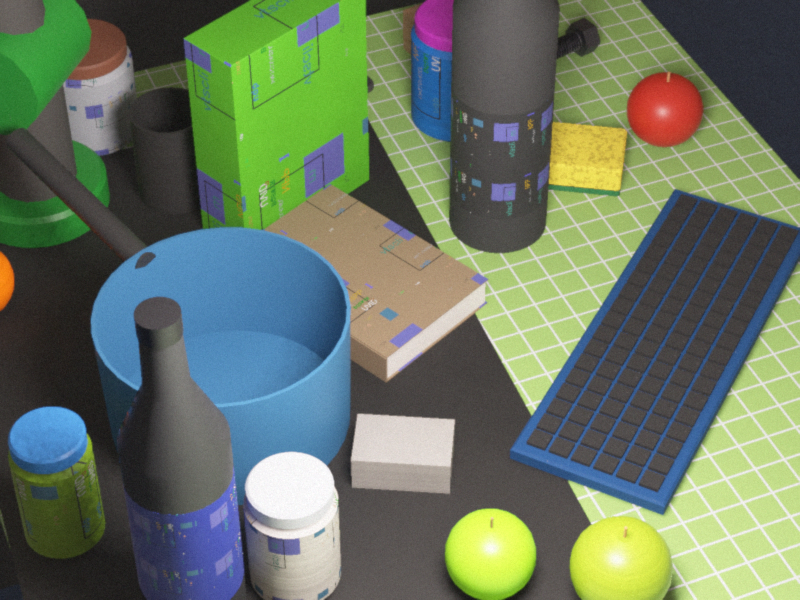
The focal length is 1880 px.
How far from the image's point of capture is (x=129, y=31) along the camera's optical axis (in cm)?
205.3

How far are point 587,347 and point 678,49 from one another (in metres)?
0.459

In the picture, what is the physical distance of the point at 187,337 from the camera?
158.7 centimetres

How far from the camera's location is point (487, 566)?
135.2cm

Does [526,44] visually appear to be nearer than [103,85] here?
Yes

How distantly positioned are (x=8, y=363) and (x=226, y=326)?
184mm

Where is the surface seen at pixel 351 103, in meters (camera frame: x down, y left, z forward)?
(-0.174, 0.043, 1.666)

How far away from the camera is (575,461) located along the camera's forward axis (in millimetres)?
1472

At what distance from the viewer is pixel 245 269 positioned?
5.083 feet

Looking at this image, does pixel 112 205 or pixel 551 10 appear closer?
pixel 551 10

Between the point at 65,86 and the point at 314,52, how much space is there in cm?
26.2

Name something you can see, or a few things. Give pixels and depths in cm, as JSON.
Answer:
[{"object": "bottle", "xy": [178, 472], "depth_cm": 123.3}, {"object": "pot", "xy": [231, 324], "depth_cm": 159.1}]

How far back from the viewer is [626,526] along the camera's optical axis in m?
1.341

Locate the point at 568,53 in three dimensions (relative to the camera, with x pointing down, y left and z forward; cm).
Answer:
(-24.5, -16.8, 187.2)

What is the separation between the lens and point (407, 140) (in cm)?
178.9

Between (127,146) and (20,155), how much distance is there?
0.231m

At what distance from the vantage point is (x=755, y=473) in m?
1.482

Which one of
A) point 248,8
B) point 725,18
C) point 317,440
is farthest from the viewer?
point 725,18
